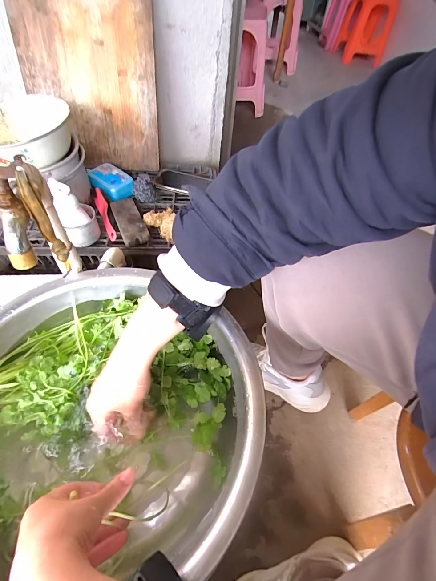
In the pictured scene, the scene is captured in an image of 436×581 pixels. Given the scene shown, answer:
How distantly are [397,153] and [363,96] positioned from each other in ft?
0.154

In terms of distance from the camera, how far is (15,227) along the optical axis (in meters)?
0.261

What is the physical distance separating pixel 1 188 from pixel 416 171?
0.316m

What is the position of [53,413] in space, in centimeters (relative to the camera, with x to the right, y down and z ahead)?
(-20.5, 15.4, 36.4)

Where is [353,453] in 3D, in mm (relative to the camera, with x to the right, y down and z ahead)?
(301, 361, 647)

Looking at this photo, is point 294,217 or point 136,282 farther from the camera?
point 136,282

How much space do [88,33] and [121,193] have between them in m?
0.325

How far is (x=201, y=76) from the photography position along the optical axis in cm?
76.9

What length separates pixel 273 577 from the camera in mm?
465

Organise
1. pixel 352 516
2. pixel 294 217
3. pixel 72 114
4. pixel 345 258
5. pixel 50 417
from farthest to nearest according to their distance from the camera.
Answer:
pixel 72 114
pixel 352 516
pixel 50 417
pixel 345 258
pixel 294 217

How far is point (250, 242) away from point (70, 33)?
2.283 feet

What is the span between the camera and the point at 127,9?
0.600 metres

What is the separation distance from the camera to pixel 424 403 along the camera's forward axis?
199mm

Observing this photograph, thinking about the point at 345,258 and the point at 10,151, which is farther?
the point at 10,151

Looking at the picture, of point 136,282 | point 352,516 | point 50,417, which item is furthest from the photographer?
point 352,516

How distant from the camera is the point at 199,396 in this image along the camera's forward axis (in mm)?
388

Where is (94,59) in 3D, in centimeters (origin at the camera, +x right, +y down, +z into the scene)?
(-27.7, -51.8, 65.4)

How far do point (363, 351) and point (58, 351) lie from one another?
1.322 feet

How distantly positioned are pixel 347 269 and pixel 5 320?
0.425 m

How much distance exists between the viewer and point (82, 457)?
334 millimetres

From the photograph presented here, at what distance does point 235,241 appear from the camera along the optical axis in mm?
266

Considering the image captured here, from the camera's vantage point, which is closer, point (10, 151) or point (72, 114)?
point (10, 151)

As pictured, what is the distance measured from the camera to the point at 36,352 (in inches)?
16.26
